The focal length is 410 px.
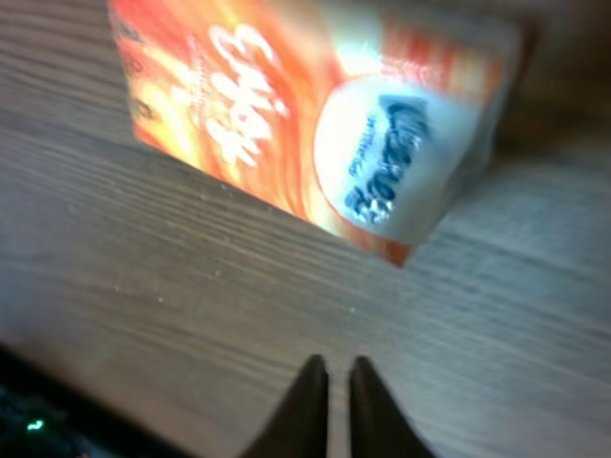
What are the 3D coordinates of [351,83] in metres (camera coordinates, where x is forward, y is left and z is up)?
(0.065, -0.007, 0.023)

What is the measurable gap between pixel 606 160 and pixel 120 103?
0.14 meters

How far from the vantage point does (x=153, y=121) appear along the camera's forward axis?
3.79 inches

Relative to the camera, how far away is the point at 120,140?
151mm

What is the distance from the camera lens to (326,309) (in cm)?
15.0

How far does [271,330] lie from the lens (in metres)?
0.18

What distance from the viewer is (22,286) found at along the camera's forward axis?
0.30 meters

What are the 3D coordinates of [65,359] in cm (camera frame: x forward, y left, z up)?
(35.5, 19.7, -10.8)

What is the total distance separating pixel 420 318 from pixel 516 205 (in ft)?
0.17

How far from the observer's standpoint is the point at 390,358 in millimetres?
149

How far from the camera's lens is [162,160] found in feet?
0.48

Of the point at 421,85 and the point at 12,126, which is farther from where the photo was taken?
the point at 12,126

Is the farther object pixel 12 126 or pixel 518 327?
pixel 12 126

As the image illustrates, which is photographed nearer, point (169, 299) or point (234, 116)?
point (234, 116)

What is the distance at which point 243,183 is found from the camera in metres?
0.09

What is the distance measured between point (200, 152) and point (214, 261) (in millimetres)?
81

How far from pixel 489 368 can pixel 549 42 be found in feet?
0.32

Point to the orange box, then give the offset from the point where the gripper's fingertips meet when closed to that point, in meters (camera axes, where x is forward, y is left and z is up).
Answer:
[313,115], offset (-0.023, 0.005, 0.054)
